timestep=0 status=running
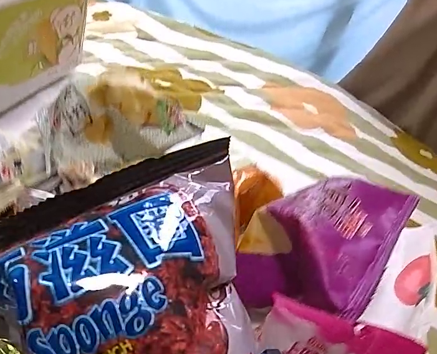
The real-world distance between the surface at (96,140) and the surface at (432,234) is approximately 13 inches.
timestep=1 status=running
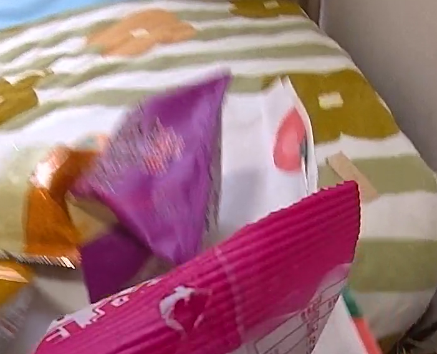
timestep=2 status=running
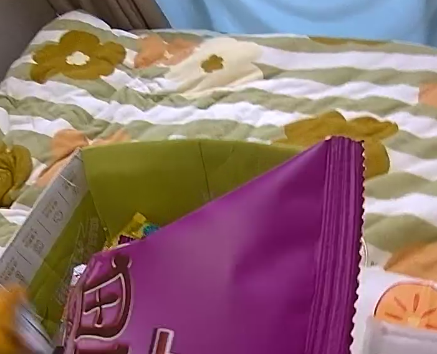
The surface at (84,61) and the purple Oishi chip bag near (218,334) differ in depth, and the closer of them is the purple Oishi chip bag near (218,334).
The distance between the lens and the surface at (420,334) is 10 inches.
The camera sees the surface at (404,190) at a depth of 25 inches.
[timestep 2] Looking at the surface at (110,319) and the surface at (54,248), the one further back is the surface at (54,248).
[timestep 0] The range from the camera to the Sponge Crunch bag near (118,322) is 3 inches.
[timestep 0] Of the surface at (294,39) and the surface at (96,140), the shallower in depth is the surface at (96,140).
